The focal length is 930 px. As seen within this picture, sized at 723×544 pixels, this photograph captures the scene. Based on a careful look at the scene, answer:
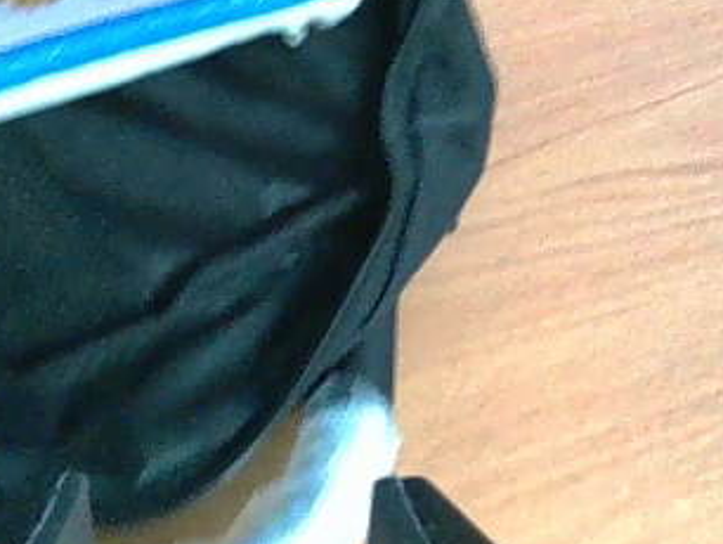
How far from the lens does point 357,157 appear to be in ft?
0.735

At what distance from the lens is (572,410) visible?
261mm

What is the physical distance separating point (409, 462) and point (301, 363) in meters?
0.055

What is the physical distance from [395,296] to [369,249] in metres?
0.014

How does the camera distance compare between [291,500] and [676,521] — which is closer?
[291,500]

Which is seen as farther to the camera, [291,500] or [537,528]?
[537,528]

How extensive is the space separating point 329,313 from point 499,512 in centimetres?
7.3

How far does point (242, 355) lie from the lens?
19.8cm

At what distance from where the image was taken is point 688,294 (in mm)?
291

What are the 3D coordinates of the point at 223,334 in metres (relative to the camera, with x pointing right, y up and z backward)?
(-0.030, -0.013, -0.196)

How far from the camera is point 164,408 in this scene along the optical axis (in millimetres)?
188

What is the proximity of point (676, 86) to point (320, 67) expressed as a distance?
0.155 meters

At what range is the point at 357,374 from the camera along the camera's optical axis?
8.14 inches

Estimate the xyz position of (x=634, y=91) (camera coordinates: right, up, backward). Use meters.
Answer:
(0.091, 0.061, -0.323)

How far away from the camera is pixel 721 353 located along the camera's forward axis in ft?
0.932

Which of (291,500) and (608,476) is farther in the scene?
(608,476)

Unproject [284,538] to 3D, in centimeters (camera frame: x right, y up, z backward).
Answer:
(-1.5, -5.0, -17.7)

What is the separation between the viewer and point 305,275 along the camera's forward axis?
0.210 m

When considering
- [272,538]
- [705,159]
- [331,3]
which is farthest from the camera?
[705,159]

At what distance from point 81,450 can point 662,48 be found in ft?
0.828

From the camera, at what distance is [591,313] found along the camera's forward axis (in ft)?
0.909

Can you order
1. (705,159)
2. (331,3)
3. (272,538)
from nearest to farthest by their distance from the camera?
(272,538)
(331,3)
(705,159)

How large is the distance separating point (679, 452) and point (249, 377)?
0.425ft
